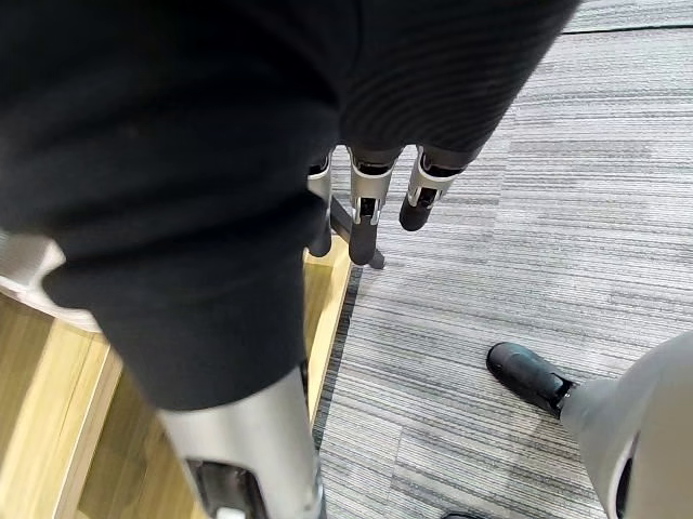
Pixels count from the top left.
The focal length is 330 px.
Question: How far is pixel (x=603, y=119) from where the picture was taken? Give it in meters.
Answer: 0.531 meters.

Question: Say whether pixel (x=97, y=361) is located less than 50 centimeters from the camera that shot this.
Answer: Yes.

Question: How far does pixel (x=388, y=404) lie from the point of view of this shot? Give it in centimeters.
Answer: 55.5 centimeters.

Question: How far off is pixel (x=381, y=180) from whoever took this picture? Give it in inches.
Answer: 5.1 inches.

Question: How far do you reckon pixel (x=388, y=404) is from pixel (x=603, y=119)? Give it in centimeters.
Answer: 59.3 centimeters.

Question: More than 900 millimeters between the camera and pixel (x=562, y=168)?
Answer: No.

